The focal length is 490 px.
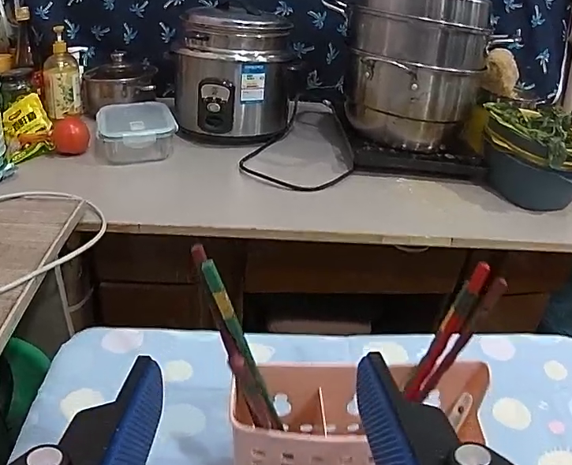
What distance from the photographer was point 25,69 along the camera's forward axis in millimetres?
912

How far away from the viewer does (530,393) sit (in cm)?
49.0

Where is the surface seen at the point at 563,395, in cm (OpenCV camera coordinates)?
(33.3, 19.1, 48.5)

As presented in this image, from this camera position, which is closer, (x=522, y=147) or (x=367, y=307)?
(x=522, y=147)

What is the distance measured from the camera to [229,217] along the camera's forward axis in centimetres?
72.7

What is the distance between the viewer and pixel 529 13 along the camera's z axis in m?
1.03

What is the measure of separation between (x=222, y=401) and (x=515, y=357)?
35.9 cm

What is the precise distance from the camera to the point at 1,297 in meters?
0.47

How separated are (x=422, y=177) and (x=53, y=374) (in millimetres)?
734

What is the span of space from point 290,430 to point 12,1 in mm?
1256

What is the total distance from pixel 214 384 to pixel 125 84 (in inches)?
30.71

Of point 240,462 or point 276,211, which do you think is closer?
point 240,462

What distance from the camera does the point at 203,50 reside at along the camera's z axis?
2.867 feet

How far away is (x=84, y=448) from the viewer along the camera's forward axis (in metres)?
0.08

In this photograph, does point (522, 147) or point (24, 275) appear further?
point (522, 147)

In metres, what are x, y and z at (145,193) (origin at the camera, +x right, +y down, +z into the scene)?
(-0.228, -0.063, 0.766)

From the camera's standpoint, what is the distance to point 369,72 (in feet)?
2.81
